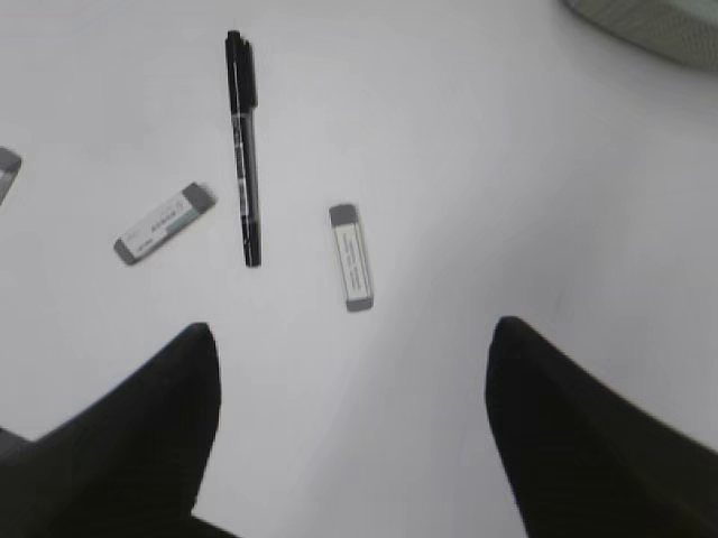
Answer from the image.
- Can you estimate how long the grey-and-white eraser @ (344,215) is? A rough figure will do.
- 6cm
- Camera-to-black pen range? A rough figure will do.
- 31cm
